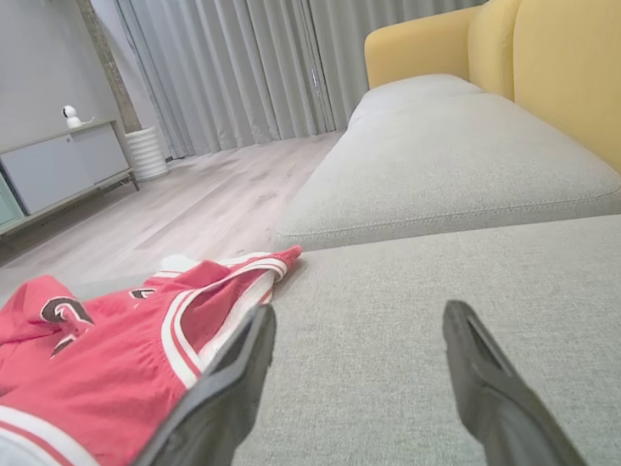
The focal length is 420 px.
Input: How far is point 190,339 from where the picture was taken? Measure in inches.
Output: ~12 inches.
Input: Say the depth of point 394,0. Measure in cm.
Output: ~330 centimetres.
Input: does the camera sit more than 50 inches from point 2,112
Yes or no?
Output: Yes.
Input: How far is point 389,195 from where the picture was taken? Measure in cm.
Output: ~64 centimetres.
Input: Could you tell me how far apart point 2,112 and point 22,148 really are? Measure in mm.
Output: ~419 millimetres.
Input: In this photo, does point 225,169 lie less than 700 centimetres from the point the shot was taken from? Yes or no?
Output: Yes.
